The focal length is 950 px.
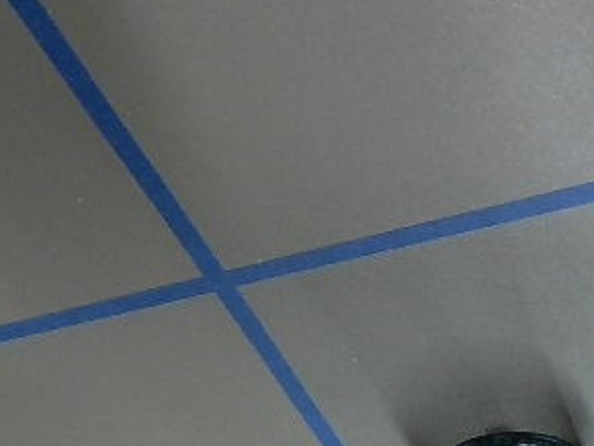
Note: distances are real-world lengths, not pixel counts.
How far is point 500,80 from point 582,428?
8.22 inches

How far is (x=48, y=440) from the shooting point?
0.503 m

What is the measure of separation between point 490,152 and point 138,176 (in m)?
0.135

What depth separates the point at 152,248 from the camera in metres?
0.396

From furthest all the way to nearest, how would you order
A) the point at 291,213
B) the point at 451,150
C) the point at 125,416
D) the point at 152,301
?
the point at 125,416 > the point at 152,301 > the point at 291,213 > the point at 451,150

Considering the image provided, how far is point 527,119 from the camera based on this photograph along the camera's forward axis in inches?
12.96

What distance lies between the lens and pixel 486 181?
0.352m

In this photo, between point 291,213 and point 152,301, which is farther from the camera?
point 152,301

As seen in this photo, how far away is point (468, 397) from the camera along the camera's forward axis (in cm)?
44.3

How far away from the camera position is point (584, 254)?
37.2cm

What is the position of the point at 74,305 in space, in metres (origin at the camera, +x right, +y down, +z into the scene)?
(-0.096, 0.036, 0.427)

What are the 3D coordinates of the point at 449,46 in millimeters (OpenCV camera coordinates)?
(51, -60, 312)

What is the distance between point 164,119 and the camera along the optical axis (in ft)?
1.143

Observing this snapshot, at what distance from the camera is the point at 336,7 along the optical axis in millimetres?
307

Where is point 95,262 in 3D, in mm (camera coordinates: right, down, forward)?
(-83, 16, 406)

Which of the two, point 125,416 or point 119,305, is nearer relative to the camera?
point 119,305

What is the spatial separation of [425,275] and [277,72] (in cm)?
11.3

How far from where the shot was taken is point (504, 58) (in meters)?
0.313

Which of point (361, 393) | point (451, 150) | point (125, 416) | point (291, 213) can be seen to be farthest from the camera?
point (125, 416)

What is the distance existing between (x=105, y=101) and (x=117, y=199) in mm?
48

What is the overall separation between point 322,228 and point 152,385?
0.137 m

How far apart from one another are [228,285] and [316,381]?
7.3 centimetres
